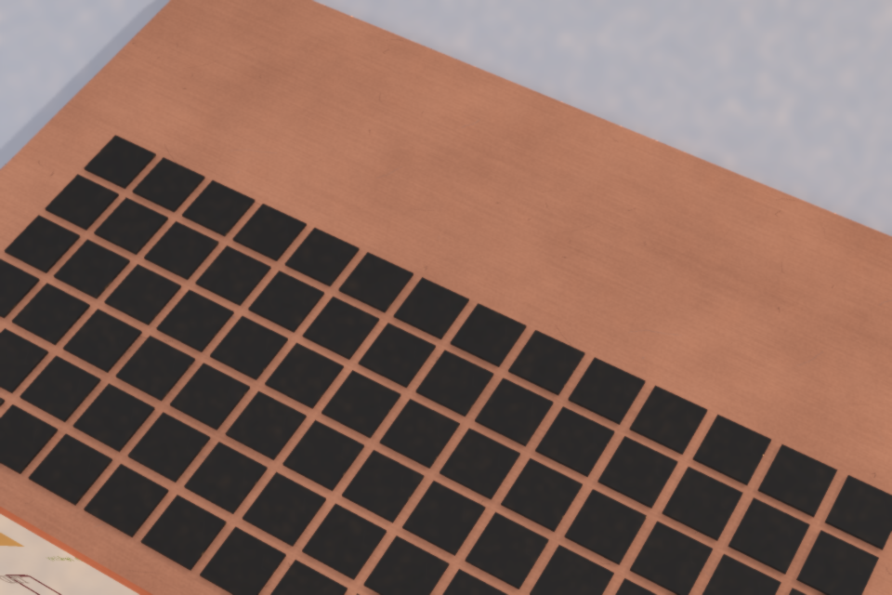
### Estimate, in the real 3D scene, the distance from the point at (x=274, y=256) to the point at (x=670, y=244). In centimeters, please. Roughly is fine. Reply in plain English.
12 cm

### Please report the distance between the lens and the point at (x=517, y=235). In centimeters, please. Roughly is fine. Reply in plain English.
About 46 cm.

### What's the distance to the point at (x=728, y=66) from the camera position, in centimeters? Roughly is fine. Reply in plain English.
I'd say 51 cm.

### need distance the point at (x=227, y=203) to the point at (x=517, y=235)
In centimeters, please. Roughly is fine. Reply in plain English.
I'd say 9 cm.

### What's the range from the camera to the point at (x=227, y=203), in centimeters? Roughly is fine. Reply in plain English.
Around 46 cm.

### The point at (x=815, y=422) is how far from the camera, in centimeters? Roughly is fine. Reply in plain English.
Estimated at 42 cm.

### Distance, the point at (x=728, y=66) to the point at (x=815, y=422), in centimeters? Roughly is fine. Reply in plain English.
It's about 15 cm.

